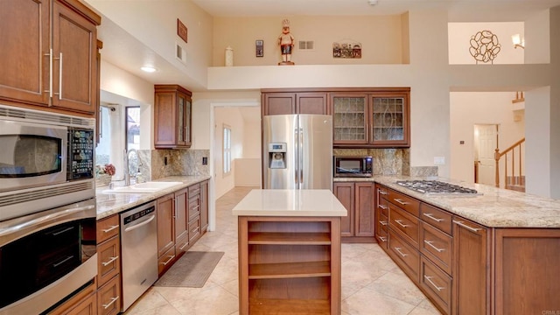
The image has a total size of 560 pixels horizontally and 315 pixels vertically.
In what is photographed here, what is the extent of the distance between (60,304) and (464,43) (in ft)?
30.0

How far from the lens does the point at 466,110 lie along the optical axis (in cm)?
734

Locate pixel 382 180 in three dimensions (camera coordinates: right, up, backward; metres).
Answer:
(1.32, -0.30, -3.44)

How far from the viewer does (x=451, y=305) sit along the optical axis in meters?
1.92

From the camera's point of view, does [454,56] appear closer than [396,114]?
No

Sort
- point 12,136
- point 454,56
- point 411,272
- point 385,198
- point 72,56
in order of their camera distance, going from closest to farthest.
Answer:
point 12,136, point 72,56, point 411,272, point 385,198, point 454,56

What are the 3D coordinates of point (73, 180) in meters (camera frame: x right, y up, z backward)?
(-1.14, -0.13, -1.48)

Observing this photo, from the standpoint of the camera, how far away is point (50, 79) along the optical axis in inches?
53.9

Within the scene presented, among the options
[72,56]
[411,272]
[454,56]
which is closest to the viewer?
[72,56]

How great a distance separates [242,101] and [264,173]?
1.27m

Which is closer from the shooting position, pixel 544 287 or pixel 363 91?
pixel 544 287

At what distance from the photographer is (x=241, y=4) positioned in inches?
153

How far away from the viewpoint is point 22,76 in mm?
1231

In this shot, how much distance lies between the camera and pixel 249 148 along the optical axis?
9.98 meters

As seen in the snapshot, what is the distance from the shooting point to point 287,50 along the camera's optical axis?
13.3 ft

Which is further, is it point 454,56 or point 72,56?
point 454,56

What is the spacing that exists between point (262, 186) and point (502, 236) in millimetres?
2738

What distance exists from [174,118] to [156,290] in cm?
211

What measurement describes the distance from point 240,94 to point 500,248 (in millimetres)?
3606

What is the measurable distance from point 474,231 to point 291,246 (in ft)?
3.91

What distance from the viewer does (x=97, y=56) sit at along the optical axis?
1938 mm

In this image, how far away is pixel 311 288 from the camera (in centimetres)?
199

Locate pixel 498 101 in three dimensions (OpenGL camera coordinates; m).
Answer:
(6.01, 1.55, -7.38)
